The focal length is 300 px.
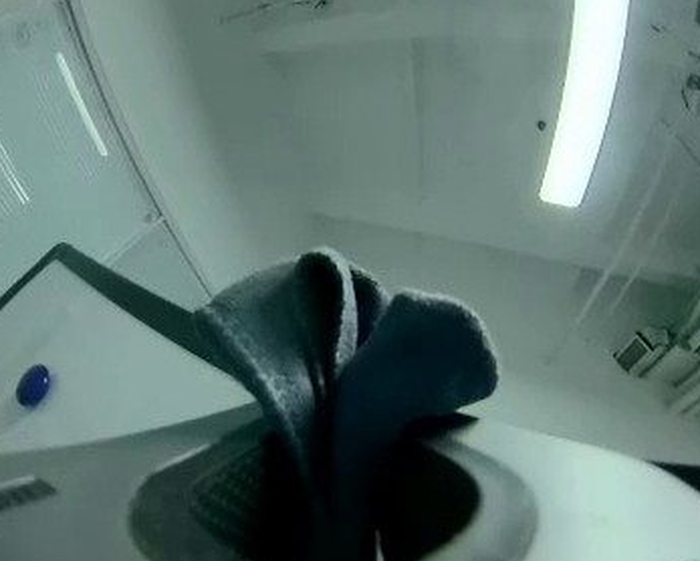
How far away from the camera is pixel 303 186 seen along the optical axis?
2711 mm

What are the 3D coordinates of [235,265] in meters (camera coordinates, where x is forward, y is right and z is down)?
(2.200, -0.866, -0.106)

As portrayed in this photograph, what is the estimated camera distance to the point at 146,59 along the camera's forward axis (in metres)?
1.142

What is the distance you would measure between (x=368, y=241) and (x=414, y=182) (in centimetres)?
73.0

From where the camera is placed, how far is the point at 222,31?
1467 mm

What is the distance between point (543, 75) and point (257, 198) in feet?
6.918

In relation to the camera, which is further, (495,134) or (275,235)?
(275,235)

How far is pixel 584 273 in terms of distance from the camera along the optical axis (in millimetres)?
2175

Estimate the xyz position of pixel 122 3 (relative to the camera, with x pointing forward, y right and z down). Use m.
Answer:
(0.900, -1.103, -1.325)

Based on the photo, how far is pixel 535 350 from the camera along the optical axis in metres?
1.996

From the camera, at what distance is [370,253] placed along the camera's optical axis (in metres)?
2.703

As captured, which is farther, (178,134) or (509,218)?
(509,218)

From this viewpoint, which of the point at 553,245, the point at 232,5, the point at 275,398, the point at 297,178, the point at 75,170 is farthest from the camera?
the point at 297,178

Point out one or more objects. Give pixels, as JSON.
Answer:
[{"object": "cloth", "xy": [335, 412]}]

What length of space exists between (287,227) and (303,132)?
845 millimetres

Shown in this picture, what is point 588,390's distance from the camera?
5.839 feet

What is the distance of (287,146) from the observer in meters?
2.356

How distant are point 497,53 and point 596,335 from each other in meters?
2.075
